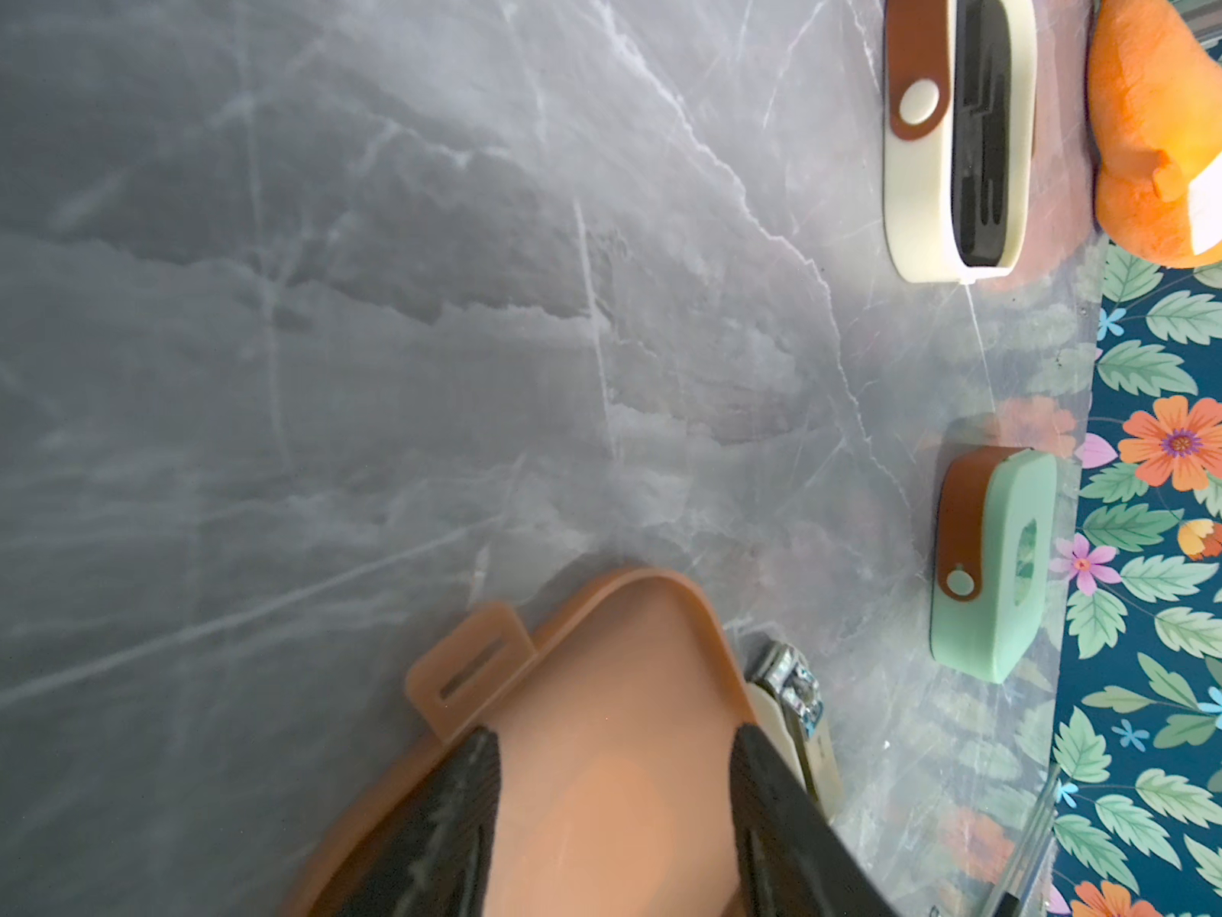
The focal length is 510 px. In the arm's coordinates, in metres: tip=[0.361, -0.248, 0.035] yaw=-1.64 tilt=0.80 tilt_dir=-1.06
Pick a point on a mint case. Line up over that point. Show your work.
Mint case: at (994, 564)
Spot straight below the gripper: (562, 706)
Error right in the image ≈ 0.228 m
Error up in the image ≈ -0.004 m
Image right, in the arm's axes = (cos(yaw), sin(yaw)) = (cos(-1.64), sin(-1.64)) = (-0.069, -0.998)
Image up, in the arm's axes = (-sin(yaw), cos(yaw)) = (0.998, -0.069)
Move = error right × image right + error up × image up = 0.228 × (-0.069, -0.998) + (-0.004) × (0.998, -0.069) = (-0.020, -0.227) m
Target = tip + move = (0.361, -0.248) + (-0.020, -0.227) = (0.341, -0.475) m
Length of the move = √((-0.020)² + (-0.227)²) = 0.228 m
Lined up already (within 0.02 m)? 0.228 ≥ 0.02, so no
